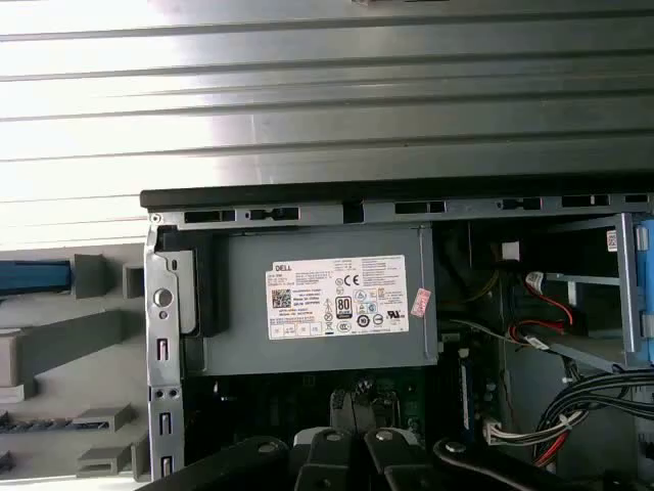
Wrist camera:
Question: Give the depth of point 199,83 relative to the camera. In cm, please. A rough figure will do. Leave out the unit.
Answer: 38

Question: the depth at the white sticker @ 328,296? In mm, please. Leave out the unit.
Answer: 221

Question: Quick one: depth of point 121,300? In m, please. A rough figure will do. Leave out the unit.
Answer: 0.37

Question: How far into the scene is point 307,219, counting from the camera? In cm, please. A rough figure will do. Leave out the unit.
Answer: 21

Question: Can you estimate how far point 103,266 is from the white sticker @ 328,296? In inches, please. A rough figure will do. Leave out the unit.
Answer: 10

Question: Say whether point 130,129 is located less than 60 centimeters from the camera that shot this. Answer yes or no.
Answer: Yes

